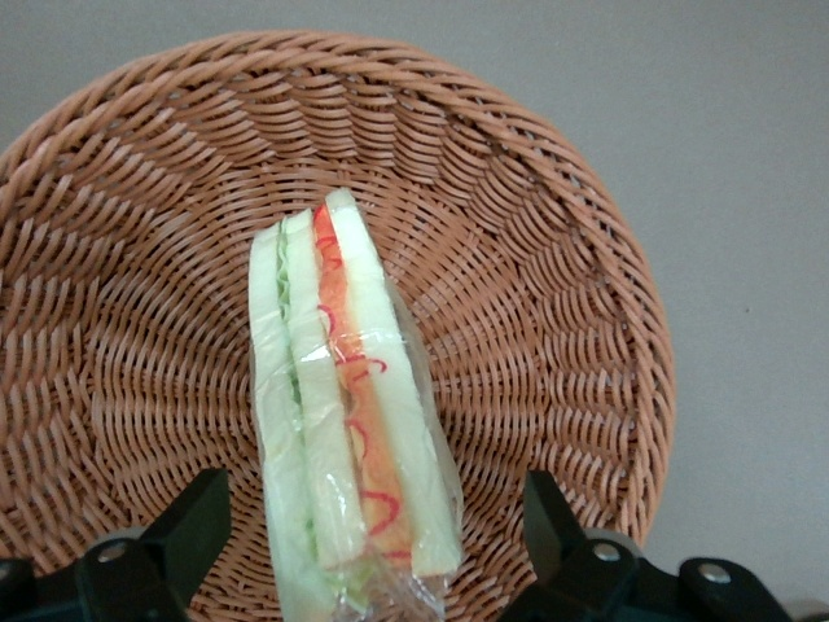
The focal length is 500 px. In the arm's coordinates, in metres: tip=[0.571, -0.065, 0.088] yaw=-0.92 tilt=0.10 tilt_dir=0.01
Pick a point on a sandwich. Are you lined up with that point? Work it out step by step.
Sandwich: pixel (347, 414)
Spot straight below the gripper: (380, 478)
Offset right in the picture ≈ -0.009 m
Offset up in the picture ≈ 0.028 m
Picture right, in the arm's axes = (cos(yaw), sin(yaw)) = (cos(-0.92), sin(-0.92)) = (0.606, -0.796)
Picture up, in the arm's axes = (-sin(yaw), cos(yaw)) = (0.796, 0.606)
Move = offset right × picture right + offset up × picture up = -0.009 × (0.606, -0.796) + 0.028 × (0.796, 0.606) = (0.017, 0.024) m
Goal = tip + move = (0.571, -0.065) + (0.017, 0.024) = (0.588, -0.041) m
Distance to move = √(0.017² + 0.024²) = 0.029 m
Lined up (within 0.02 m)? 0.029 ≥ 0.02, so no
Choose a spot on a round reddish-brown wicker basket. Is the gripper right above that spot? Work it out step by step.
Round reddish-brown wicker basket: pixel (117, 258)
Spot straight below the gripper: (380, 478)
Offset right in the picture ≈ -0.118 m
Offset up in the picture ≈ 0.075 m
Picture right, in the arm's axes = (cos(yaw), sin(yaw)) = (cos(-0.92), sin(-0.92)) = (0.606, -0.796)
Picture up, in the arm's axes = (-sin(yaw), cos(yaw)) = (0.796, 0.606)
Move = offset right × picture right + offset up × picture up = -0.118 × (0.606, -0.796) + 0.075 × (0.796, 0.606) = (-0.012, 0.139) m
Goal = tip + move = (0.571, -0.065) + (-0.012, 0.139) = (0.559, 0.074) m
Distance to move = √((-0.012)² + 0.139²) = 0.140 m
Lined up (within 0.02 m)? 0.140 ≥ 0.02, so no
